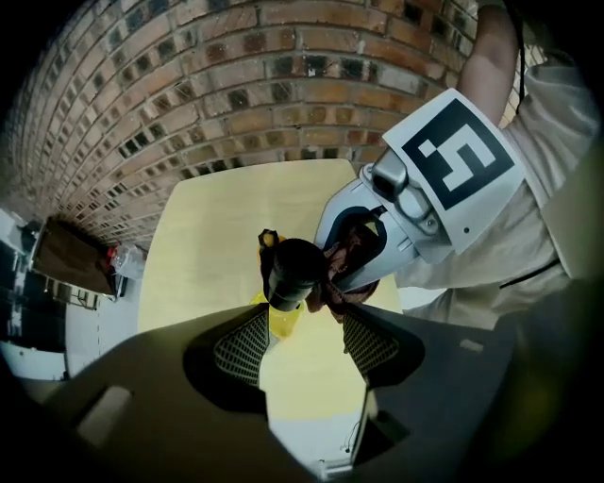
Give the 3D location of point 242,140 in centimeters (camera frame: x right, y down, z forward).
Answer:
(-17.4, -27.2, 33.2)

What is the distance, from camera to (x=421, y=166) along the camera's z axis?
0.07 m

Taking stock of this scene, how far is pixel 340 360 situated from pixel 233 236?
32.1 centimetres

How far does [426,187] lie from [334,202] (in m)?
0.09

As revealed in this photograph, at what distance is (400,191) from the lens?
0.290 ft

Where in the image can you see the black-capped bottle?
[294, 273]

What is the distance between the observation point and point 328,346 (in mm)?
203

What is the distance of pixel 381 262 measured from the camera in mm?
115

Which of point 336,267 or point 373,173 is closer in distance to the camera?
point 373,173

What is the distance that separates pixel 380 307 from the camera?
8.81 inches

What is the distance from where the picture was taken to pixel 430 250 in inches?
3.53

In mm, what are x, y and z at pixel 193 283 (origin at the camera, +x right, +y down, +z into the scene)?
(-234, 97, 249)

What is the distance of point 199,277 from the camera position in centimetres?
25.5

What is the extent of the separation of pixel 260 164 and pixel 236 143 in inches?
3.84

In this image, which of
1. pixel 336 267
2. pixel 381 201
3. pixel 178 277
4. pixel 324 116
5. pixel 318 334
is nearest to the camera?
pixel 381 201

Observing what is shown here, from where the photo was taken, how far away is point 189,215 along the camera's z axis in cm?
32.8

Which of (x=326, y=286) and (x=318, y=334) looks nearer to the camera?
(x=326, y=286)

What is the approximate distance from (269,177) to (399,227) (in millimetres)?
365
